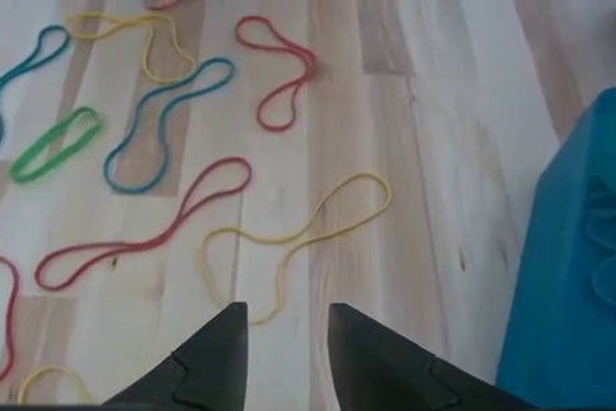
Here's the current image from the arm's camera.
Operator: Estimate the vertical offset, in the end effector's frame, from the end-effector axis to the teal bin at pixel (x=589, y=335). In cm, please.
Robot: Down: 7.8 centimeters
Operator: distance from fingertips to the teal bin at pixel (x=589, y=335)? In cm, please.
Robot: Around 22.9 centimeters
